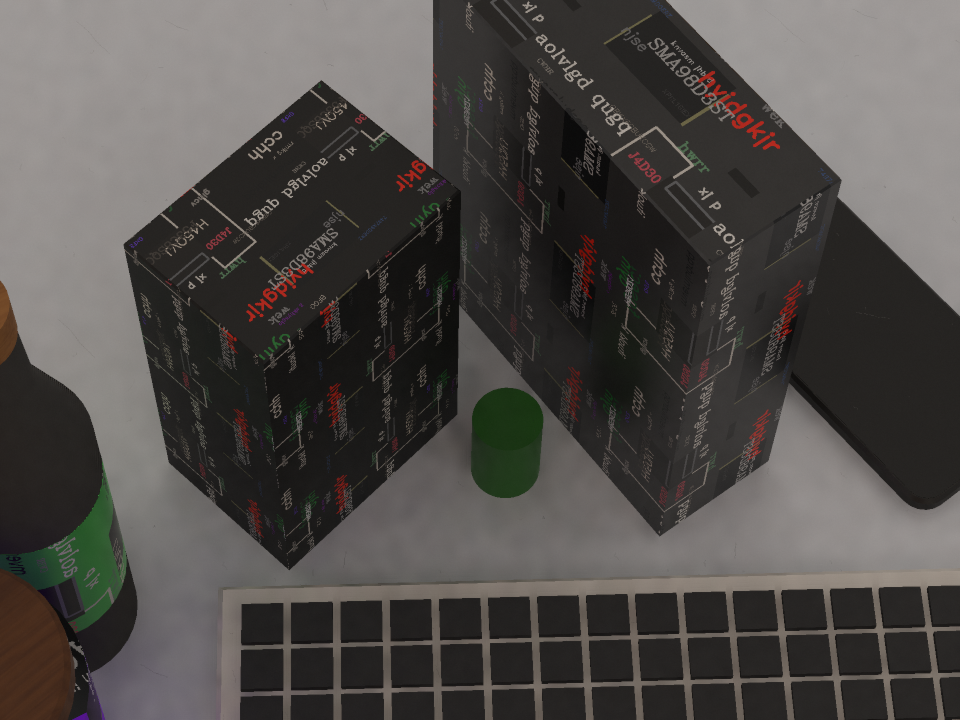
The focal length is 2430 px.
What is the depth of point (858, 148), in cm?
106.7
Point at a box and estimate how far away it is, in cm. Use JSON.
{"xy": [630, 233], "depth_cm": 83.3}
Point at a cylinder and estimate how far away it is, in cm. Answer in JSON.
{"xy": [506, 442], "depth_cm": 94.5}
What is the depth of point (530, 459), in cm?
95.8
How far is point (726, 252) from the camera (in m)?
0.795
